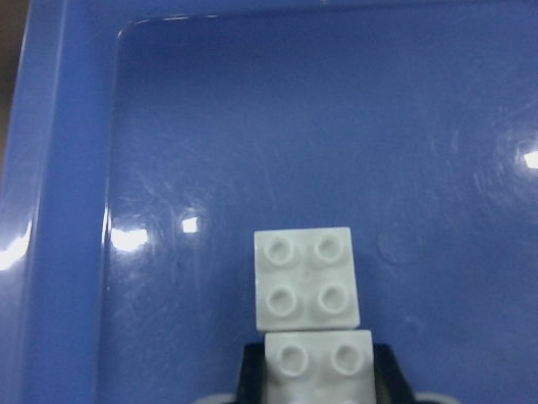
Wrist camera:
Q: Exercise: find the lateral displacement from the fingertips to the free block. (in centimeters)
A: 0.4 to the left
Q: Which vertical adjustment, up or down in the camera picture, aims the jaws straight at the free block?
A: up
